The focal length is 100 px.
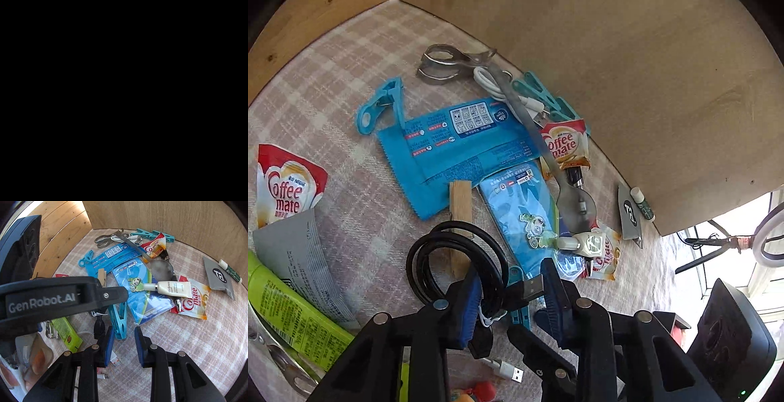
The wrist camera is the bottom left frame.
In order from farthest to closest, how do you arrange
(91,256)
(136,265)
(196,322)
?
(91,256), (136,265), (196,322)

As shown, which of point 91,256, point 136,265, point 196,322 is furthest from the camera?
point 91,256

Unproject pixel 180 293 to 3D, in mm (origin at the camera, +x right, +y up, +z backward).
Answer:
(73, 13, -107)

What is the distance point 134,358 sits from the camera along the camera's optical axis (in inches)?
4.55

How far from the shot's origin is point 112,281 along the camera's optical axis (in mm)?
162

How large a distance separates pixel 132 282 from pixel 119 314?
52 mm

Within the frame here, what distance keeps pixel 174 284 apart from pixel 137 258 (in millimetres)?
81

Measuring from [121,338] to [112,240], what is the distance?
216 mm

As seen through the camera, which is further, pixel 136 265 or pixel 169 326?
pixel 136 265

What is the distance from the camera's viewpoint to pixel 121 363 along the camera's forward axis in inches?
4.68

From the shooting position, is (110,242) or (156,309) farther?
(110,242)

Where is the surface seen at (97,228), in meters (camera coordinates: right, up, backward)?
(-0.096, 0.273, -0.255)

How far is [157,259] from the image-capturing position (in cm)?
14.4

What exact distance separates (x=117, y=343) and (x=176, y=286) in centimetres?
11.4

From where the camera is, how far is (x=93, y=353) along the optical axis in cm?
6.7

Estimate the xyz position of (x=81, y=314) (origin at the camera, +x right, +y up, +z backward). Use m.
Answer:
(-0.078, -0.019, -0.163)

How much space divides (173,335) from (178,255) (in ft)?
0.451

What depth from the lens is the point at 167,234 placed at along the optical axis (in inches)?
5.87

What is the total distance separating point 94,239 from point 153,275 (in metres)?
0.225

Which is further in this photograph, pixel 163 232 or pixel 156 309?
pixel 163 232

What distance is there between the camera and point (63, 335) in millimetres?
148

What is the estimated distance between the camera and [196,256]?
126 mm

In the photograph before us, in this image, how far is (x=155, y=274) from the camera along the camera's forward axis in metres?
0.137
